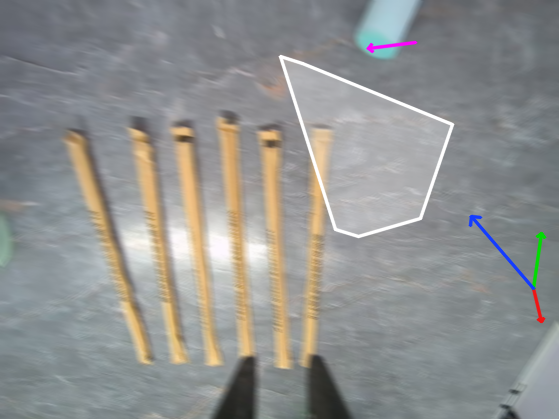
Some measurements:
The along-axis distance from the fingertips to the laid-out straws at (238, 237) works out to 140 millimeters.
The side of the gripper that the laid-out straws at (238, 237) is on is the left.
